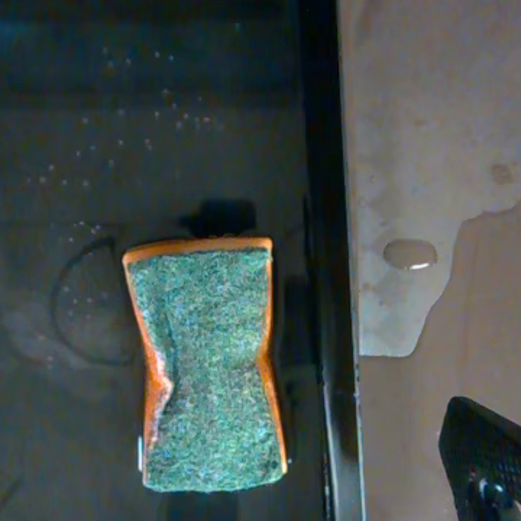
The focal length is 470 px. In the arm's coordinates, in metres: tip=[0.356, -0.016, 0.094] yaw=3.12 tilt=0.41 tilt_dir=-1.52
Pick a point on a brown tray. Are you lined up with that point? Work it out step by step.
Brown tray: pixel (502, 145)
Going straight down, the gripper lands at: (217, 346)
Error right in the picture ≈ 0.113 m
Error up in the picture ≈ 0.077 m
Picture right, in the arm's axes = (cos(yaw), sin(yaw)) = (cos(3.12), sin(3.12)) = (-1.000, 0.022)
Picture up, in the arm's axes = (-sin(yaw), cos(yaw)) = (-0.022, -1.000)
Move = error right × picture right + error up × picture up = 0.113 × (-1.000, 0.022) + 0.077 × (-0.022, -1.000) = (-0.115, -0.075) m
Goal = tip + move = (0.356, -0.016) + (-0.115, -0.075) = (0.241, -0.091) m
Distance to move = √((-0.115)² + (-0.075)²) = 0.137 m
Lined up (within 0.02 m)? 0.137 ≥ 0.02, so no
